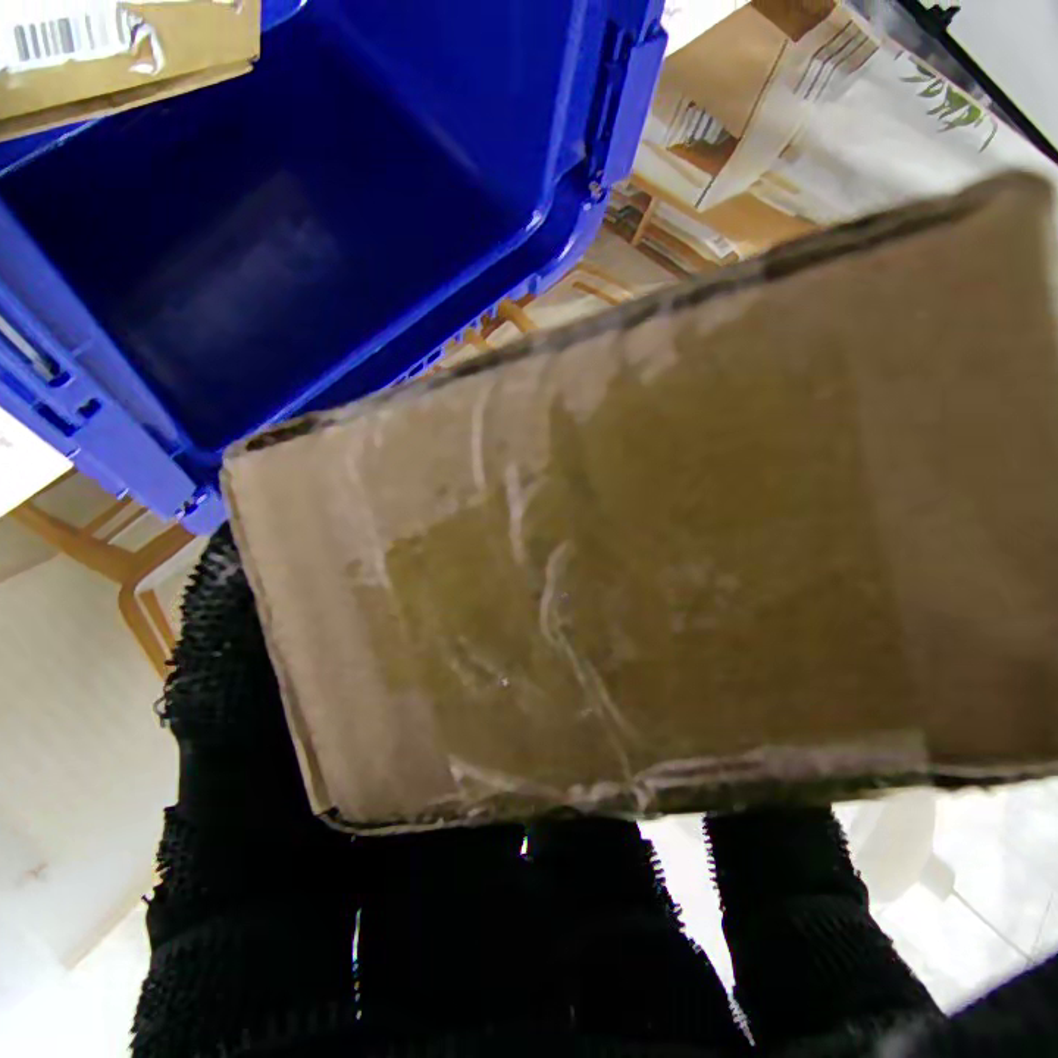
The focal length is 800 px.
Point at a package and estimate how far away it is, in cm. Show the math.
Pixel: (691, 563)
Endpoints: (628, 305), (766, 798)
Span in pixels = √((766 − 628)² + (798 − 305)²) = 512 px
Real span ≈ 4.7 cm
Distance = focal length × real span ÷ span in pixels = 800 × 4.7 ÷ 512 = 7.3 cm
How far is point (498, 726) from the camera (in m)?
0.08
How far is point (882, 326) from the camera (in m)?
0.07
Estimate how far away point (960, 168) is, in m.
1.16
